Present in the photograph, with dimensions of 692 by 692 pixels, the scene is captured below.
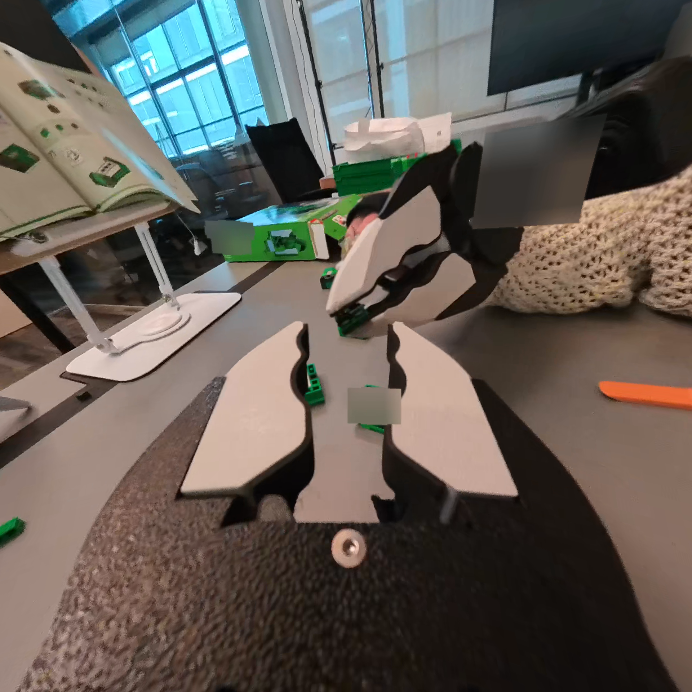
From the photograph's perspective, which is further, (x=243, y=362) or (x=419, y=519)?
(x=243, y=362)

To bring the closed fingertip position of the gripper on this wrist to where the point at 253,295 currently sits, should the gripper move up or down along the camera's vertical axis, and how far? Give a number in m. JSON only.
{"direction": "up", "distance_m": 0.078}

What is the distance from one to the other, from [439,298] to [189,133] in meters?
6.008

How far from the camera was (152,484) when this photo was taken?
0.206ft

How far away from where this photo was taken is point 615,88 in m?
0.124

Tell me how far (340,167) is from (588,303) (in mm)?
726

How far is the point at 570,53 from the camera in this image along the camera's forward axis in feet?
6.454

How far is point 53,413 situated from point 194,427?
39.1cm

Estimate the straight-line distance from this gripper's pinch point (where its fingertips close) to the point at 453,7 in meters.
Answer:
4.570

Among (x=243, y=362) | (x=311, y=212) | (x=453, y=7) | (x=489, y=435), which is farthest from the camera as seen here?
(x=453, y=7)

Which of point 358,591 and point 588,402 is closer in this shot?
point 358,591

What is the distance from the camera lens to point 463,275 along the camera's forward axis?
179 millimetres

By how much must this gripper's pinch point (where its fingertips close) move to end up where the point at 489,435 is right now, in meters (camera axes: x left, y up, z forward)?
(-0.037, -0.032, -0.069)

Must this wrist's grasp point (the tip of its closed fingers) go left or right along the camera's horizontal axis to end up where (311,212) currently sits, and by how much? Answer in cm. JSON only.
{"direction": "left", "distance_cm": 7.2}

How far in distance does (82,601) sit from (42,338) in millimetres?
3472

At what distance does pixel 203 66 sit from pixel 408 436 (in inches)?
228.52

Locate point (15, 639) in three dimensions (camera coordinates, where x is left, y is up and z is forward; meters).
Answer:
(0.182, -0.162, 0.160)

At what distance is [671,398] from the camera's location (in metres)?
0.195

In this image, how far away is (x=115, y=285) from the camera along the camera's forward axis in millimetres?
3145

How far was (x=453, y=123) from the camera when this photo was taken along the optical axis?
3.478 m

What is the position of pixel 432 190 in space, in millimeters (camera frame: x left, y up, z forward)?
(-50, 89, 167)

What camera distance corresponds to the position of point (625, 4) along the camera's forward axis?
5.801ft

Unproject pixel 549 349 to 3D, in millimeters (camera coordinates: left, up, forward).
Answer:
(-183, -3, 262)

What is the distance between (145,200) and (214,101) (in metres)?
5.286

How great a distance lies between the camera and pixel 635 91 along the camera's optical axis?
0.112 meters

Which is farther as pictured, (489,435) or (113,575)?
(489,435)

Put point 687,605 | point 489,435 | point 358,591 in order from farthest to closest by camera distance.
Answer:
point 687,605, point 489,435, point 358,591
